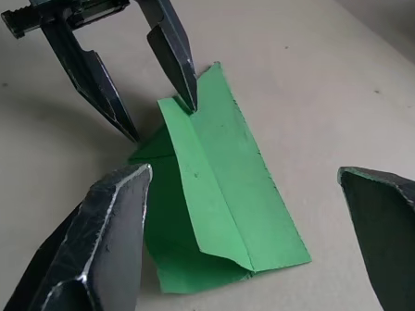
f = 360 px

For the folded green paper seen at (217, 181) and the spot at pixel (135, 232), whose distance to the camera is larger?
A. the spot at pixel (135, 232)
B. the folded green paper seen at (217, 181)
B
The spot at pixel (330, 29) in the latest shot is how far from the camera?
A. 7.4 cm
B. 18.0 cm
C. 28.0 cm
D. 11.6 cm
C
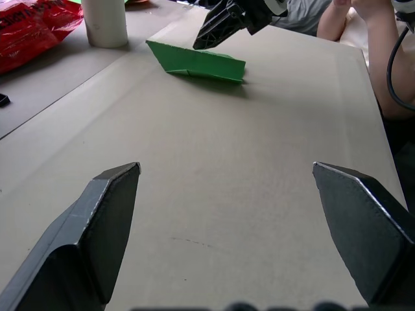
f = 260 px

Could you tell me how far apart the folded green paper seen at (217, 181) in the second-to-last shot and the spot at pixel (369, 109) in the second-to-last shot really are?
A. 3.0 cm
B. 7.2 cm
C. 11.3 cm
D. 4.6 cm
C
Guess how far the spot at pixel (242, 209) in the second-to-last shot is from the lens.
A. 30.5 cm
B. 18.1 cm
B
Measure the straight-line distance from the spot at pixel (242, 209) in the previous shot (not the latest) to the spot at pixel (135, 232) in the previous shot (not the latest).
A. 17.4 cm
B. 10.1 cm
B
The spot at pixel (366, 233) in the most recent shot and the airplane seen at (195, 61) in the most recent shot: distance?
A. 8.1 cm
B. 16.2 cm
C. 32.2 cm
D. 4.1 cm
C
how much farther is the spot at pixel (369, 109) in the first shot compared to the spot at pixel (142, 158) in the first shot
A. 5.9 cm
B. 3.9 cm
B
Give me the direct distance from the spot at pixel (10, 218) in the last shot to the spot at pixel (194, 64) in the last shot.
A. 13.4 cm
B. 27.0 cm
B
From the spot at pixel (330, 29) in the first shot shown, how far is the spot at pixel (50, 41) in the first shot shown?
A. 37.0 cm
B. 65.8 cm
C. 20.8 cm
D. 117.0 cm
C
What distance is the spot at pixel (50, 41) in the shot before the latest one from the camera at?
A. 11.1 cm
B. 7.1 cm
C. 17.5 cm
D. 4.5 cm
C
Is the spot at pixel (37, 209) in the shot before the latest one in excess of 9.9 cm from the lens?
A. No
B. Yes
B
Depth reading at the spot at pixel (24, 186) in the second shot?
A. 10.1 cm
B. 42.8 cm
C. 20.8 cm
C
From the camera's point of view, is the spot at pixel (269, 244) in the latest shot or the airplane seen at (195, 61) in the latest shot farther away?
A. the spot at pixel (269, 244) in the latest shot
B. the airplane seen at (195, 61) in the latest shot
B
